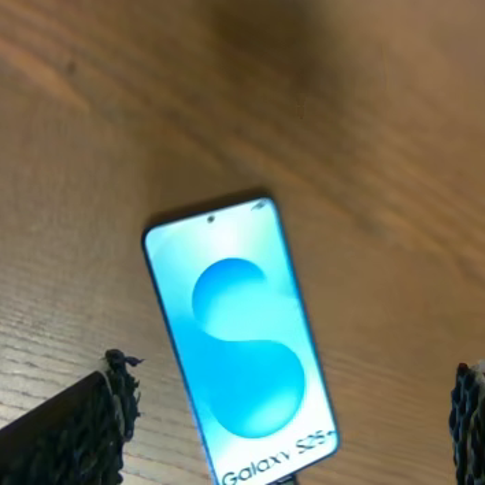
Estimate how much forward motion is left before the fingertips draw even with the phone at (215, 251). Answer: Approx. 13.9 cm
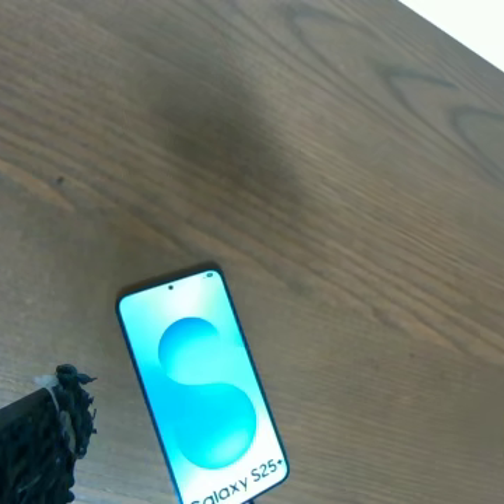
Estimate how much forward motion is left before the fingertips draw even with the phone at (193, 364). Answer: Approx. 16.8 cm
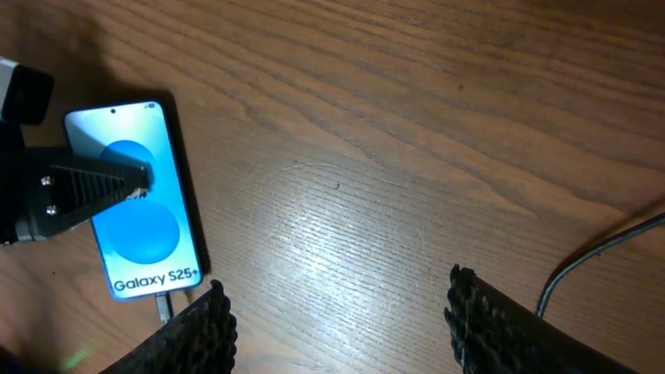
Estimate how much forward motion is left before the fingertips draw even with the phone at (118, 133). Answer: Approx. 17.9 cm
